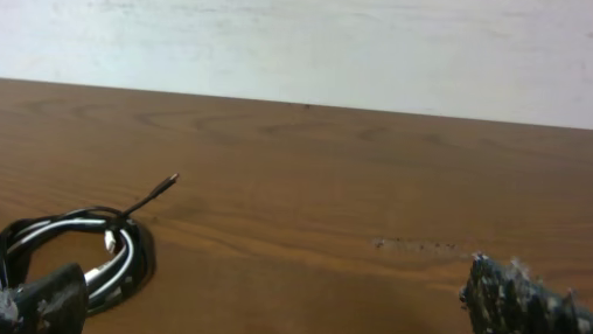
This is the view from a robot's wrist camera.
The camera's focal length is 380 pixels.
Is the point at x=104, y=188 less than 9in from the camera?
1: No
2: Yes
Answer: 1
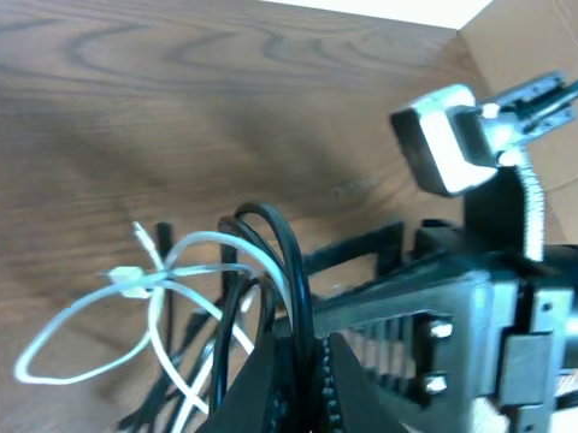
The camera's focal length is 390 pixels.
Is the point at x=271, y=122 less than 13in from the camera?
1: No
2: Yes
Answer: 1
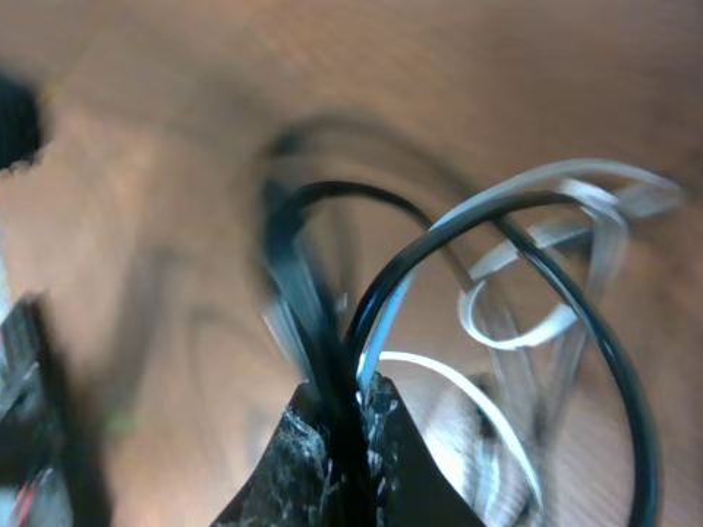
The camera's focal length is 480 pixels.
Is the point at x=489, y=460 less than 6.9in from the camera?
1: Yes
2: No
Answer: 2
